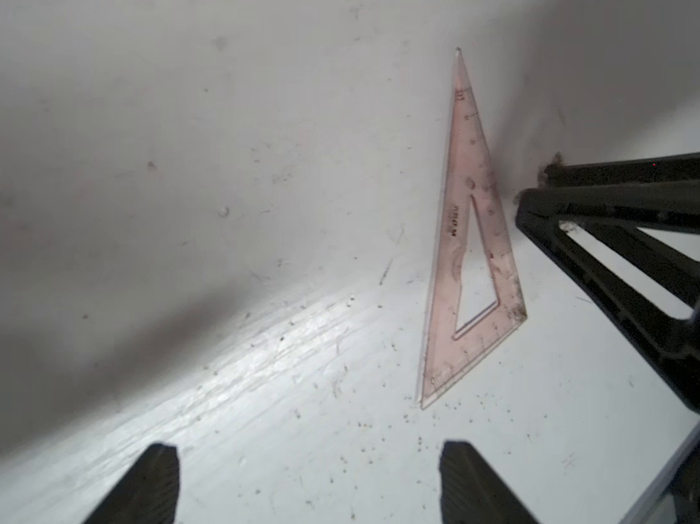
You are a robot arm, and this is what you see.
what correction lines the end effector up with the triangle at (x=468, y=174)? horizontal and vertical
Answer in millimetres. No need to be exact. Write numbers in words.
right by sixty-six millimetres; up by twenty-two millimetres
How far forward, along the gripper's axis, is the triangle at (x=468, y=174) from the tips of the jaws in millimetres? No need to be exact. Write numbers in words.
one hundred six millimetres
